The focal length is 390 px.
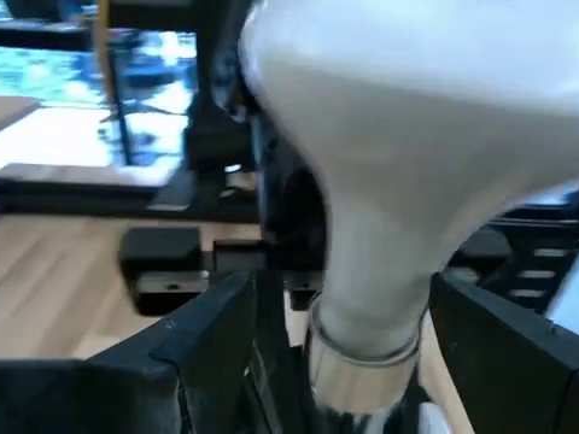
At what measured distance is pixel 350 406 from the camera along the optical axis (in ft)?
0.440

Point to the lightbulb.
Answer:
(450, 133)

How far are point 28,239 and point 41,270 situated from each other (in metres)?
0.082

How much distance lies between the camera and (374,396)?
0.132m

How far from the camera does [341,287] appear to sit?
119 mm

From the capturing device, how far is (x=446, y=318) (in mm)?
90

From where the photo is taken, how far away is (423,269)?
0.363 ft

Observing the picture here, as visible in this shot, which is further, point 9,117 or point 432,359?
point 9,117

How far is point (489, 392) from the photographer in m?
0.073

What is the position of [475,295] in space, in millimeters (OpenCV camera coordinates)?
(42, 18, 86)

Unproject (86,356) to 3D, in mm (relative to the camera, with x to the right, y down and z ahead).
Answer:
(-199, 137, 382)

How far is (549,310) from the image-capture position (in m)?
0.620

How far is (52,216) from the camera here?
0.596 m

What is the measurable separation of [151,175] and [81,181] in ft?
0.382

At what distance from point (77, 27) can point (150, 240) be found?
7.029 ft

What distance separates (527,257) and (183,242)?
1.943 ft

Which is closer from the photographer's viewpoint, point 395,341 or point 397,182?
point 397,182

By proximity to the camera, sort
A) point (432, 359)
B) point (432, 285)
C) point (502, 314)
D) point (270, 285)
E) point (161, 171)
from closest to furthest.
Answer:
1. point (502, 314)
2. point (432, 285)
3. point (270, 285)
4. point (432, 359)
5. point (161, 171)
